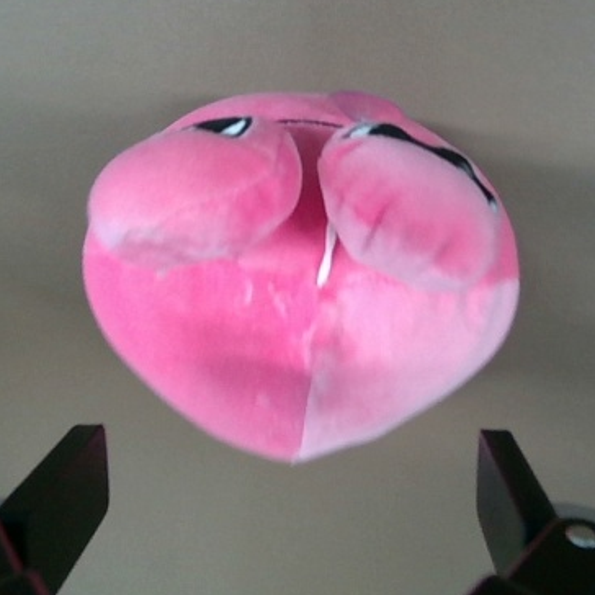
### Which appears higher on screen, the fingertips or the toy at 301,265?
the toy at 301,265

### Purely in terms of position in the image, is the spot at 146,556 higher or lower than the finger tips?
lower

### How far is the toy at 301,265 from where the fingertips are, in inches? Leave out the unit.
2.1

